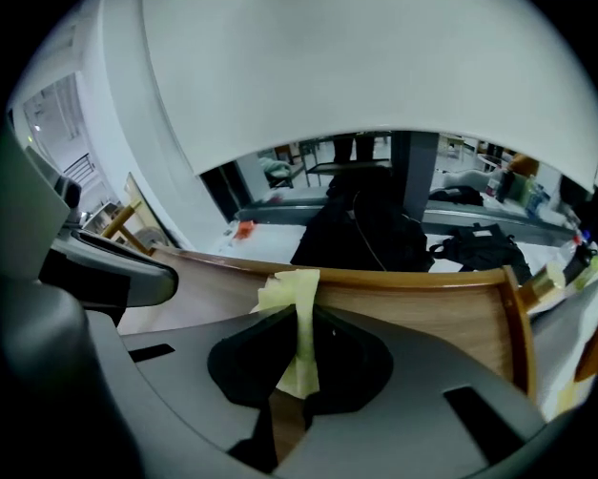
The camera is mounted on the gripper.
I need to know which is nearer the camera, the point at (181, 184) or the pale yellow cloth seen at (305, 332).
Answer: The pale yellow cloth seen at (305, 332).
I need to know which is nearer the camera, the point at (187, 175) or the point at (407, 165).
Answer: The point at (407, 165).
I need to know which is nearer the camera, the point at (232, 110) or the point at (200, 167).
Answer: The point at (232, 110).
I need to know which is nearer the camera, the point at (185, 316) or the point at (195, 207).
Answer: The point at (185, 316).
